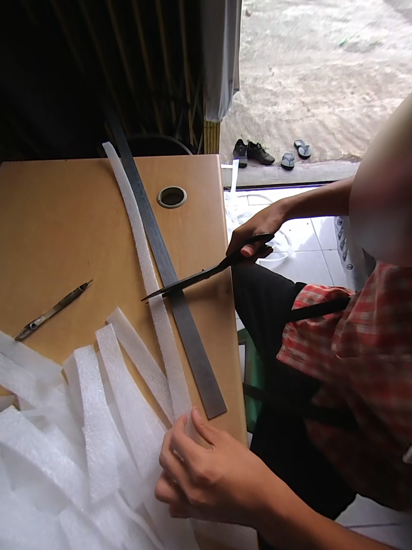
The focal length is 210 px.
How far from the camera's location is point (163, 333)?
1.093 feet

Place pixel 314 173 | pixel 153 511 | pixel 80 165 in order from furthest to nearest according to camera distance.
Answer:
pixel 314 173 > pixel 80 165 > pixel 153 511

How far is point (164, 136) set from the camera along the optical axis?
949mm

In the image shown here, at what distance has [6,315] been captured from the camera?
0.357m

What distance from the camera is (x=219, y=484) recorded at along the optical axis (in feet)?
0.662

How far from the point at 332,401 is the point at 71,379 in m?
0.414

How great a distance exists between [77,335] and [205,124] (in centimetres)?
111.2

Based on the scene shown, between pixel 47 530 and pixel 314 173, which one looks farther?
pixel 314 173

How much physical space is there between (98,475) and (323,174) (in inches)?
74.89

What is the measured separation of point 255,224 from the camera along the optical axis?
33.4 cm

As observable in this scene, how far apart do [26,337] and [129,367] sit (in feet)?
0.598

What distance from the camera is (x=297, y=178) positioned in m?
1.515

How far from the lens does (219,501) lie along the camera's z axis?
0.200m

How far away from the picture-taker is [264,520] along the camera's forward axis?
0.202 metres

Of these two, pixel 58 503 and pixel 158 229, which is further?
pixel 158 229

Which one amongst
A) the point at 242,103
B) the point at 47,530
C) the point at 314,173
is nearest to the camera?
the point at 47,530

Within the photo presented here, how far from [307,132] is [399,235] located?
1422 mm

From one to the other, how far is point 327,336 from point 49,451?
425 mm

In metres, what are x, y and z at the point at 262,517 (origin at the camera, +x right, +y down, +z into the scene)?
(0.055, 0.237, 0.201)

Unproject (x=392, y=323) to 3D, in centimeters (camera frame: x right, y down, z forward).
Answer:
(20.9, 5.4, 23.0)

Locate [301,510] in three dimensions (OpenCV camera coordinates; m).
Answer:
(0.095, 0.233, 0.204)

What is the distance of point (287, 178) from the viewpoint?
1.521m

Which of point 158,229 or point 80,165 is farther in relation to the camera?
point 80,165
